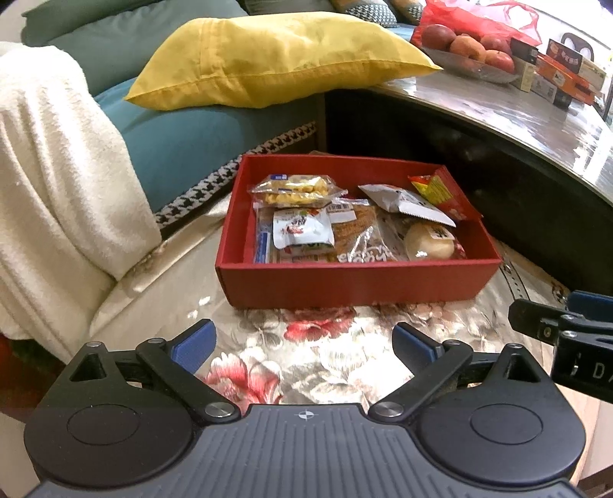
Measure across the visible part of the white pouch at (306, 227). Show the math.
Real size: about 6.2 cm
Edge pixels: (272, 230), (331, 226)
Size in the image = sqrt((331 - 272)^2 + (230 - 226)^2) = 59 px
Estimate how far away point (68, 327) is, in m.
0.267
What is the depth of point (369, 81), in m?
0.310
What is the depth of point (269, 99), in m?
0.327
